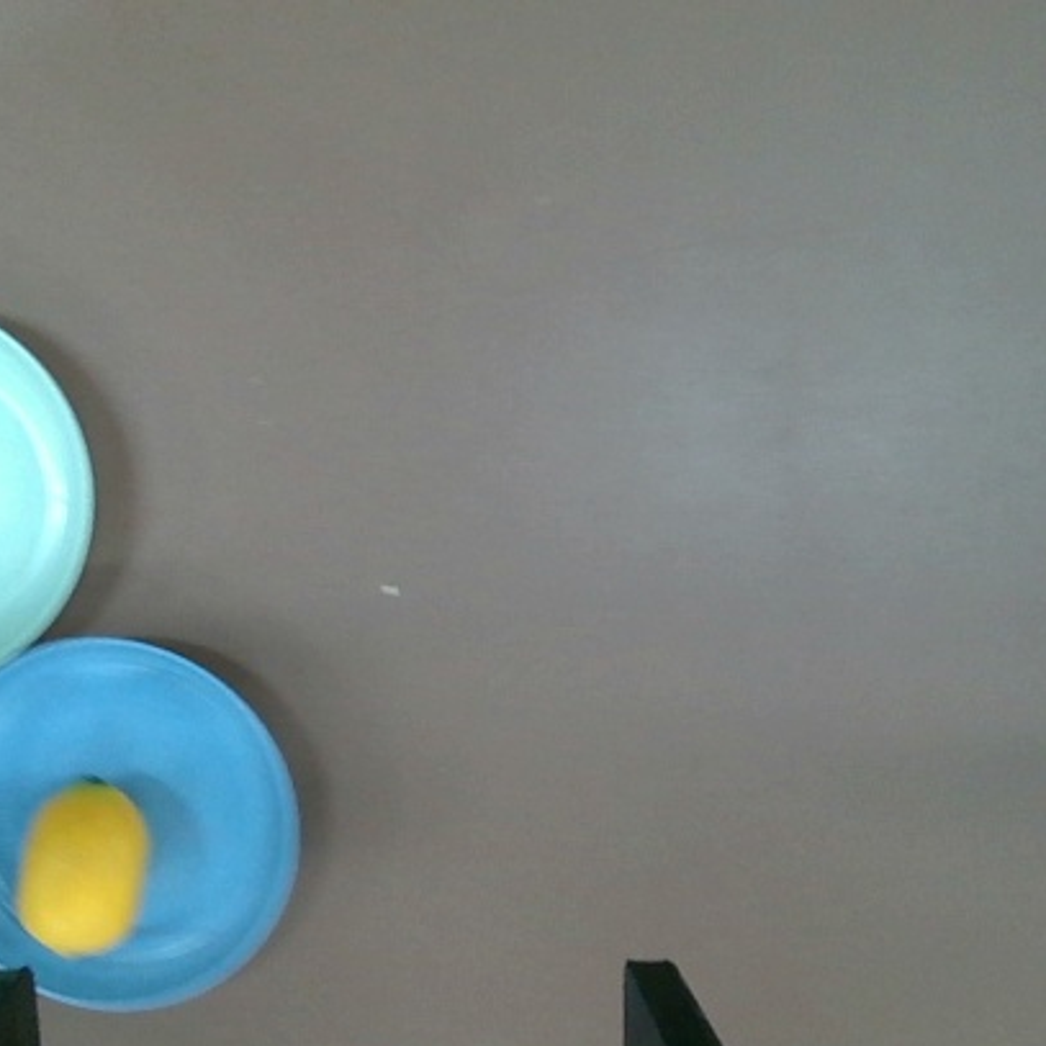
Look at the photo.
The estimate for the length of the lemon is 85 mm.
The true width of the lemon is 59 mm.
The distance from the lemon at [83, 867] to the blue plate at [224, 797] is 80 mm.
